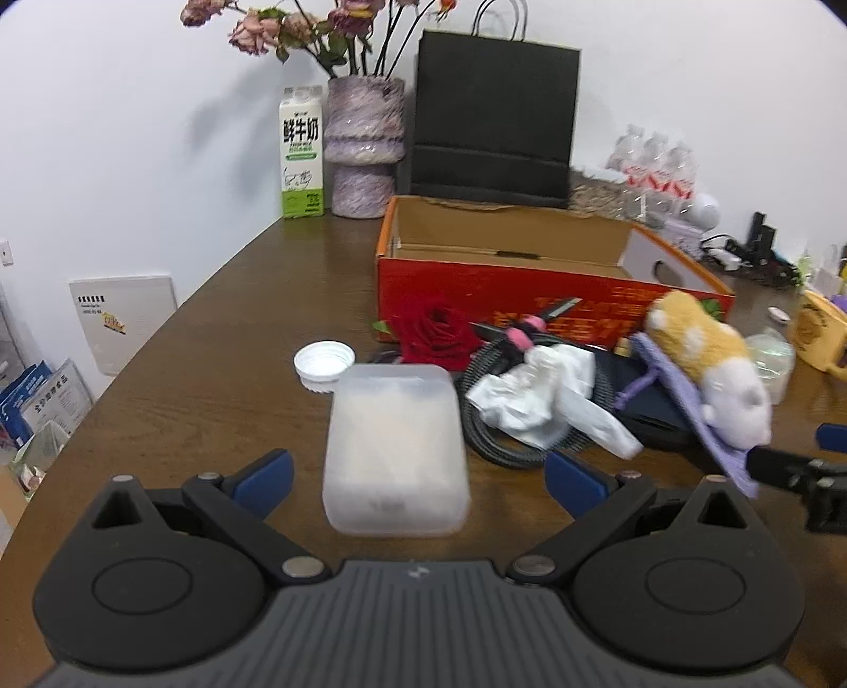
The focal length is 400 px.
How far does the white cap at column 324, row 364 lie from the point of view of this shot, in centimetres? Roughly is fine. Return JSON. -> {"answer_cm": 26}
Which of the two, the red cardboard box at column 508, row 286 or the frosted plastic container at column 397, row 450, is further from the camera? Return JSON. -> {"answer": "red cardboard box"}
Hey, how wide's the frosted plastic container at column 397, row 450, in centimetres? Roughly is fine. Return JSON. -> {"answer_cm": 6}
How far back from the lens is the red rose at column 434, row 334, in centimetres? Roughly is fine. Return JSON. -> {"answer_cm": 25}
